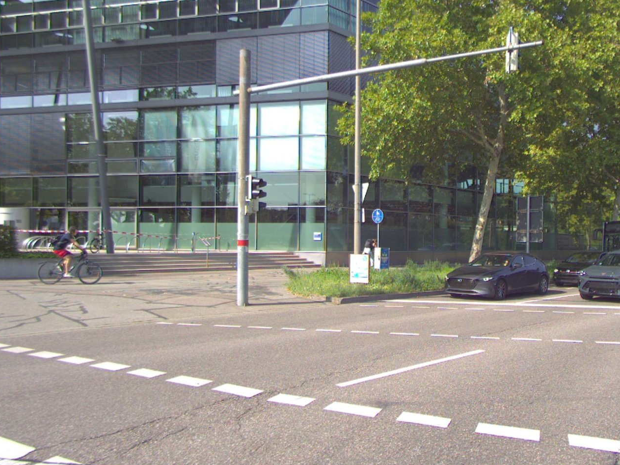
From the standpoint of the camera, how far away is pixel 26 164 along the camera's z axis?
1307 inches

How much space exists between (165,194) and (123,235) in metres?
22.0

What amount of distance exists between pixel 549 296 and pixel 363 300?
18.8ft

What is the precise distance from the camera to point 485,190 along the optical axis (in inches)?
813

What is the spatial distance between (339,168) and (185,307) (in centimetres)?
1800

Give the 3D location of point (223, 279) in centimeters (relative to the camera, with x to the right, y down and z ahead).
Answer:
(-303, 160, 1745)

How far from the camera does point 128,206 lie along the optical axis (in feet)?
102

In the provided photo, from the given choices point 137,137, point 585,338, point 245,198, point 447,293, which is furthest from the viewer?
point 137,137

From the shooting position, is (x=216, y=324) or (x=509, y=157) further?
(x=509, y=157)

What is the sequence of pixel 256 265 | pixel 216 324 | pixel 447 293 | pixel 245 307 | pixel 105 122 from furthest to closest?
1. pixel 105 122
2. pixel 256 265
3. pixel 447 293
4. pixel 245 307
5. pixel 216 324

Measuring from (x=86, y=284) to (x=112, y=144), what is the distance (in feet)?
83.8

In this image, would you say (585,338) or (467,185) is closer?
(585,338)

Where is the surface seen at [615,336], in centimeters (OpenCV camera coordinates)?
(521, 170, 773)

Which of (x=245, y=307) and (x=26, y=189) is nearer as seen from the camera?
(x=245, y=307)

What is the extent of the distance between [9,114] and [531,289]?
33615 mm

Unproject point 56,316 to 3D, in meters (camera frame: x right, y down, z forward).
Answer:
(-5.02, 1.63, 10.19)

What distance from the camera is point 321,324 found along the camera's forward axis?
910cm

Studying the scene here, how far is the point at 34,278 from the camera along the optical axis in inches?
636

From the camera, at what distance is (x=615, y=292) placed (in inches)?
513

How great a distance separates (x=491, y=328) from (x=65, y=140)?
31438 millimetres

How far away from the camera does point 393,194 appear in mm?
39471

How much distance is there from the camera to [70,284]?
601 inches

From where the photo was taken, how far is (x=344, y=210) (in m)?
28.3
